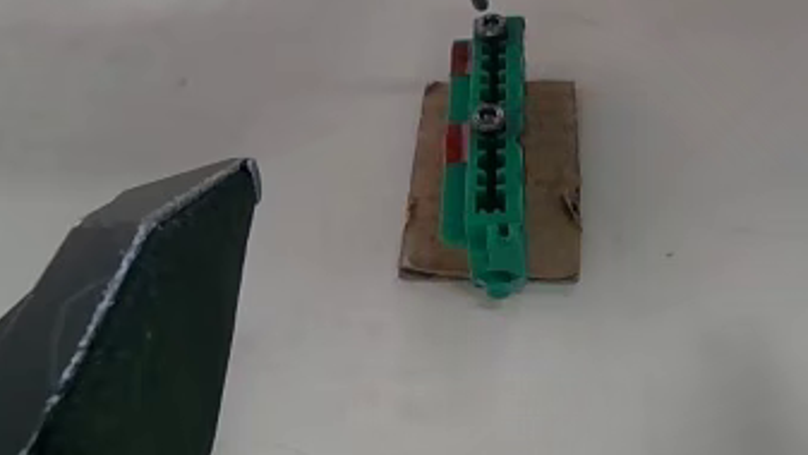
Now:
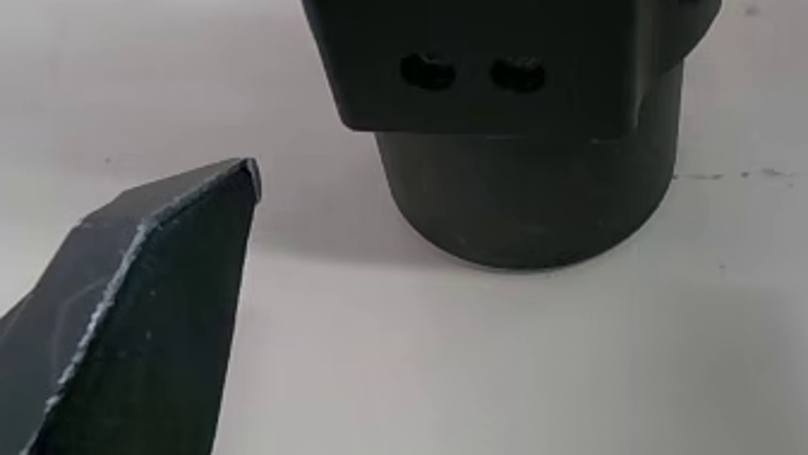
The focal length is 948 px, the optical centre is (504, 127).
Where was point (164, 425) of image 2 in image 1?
on the gripper
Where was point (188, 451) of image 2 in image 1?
on the gripper
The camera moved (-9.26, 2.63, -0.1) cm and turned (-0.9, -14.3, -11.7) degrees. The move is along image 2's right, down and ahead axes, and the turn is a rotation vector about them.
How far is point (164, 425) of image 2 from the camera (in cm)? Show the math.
Match in image 1: it moves with the camera, so can't triangulate
Depth ≈ 7.4 cm
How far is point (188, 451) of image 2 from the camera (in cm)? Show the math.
Match in image 1: it moves with the camera, so can't triangulate
Depth ≈ 7.8 cm
